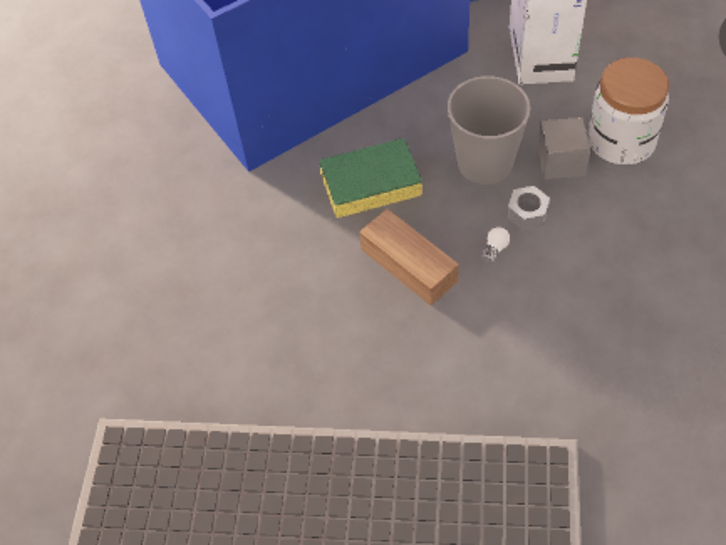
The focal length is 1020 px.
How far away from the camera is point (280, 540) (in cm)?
86.8

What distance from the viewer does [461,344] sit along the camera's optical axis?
978mm

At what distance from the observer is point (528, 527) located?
86.2 cm

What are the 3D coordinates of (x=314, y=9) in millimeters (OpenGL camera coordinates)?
(-47, 255, -993)

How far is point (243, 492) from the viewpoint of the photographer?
896 millimetres

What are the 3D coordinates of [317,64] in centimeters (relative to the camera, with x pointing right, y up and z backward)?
(-4.6, 21.4, -105.3)

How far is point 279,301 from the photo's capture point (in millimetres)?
1018

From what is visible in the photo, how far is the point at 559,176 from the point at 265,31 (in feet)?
1.12

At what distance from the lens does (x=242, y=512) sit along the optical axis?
2.905 feet

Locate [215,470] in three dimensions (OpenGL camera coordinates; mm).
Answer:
(-130, -174, -909)

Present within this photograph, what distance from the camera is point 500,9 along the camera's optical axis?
4.024ft

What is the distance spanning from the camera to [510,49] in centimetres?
118.9

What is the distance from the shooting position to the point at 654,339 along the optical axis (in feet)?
3.18
